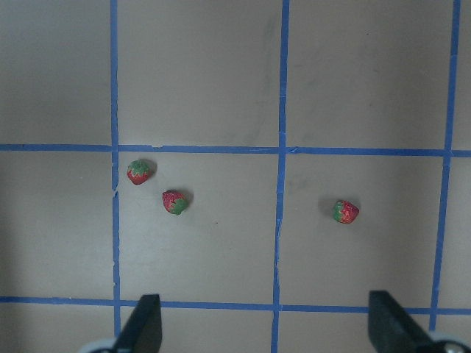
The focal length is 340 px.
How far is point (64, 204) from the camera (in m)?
0.506
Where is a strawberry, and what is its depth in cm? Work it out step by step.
Position in the image: (175, 202)
Opposite edges: (165, 191), (182, 211)
Size in pixels = sqrt((182 - 165)^2 + (211 - 191)^2) = 26 px
Actual size ≈ 3.7 cm
Distance = focal length * actual size / size in pixels = 340 * 3.7 / 26 = 48.4 cm
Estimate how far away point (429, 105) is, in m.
0.480
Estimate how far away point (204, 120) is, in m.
0.490
